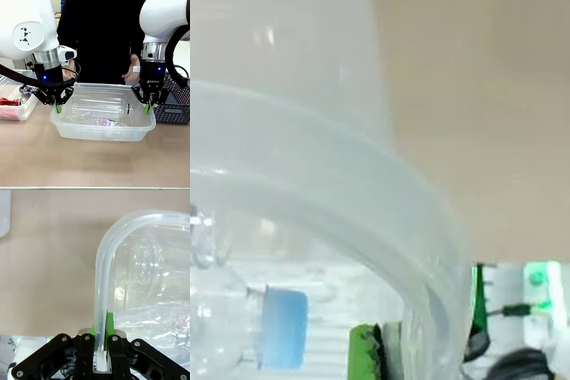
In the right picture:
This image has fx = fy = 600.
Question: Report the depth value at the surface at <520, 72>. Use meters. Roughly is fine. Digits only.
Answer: 0.29

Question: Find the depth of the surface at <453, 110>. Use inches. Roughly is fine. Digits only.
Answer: 12

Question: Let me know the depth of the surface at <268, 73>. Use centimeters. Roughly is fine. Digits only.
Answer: 29

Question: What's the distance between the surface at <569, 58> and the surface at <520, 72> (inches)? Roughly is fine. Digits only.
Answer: 1

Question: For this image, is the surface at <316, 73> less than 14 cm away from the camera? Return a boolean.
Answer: false

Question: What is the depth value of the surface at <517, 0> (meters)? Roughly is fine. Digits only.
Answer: 0.26

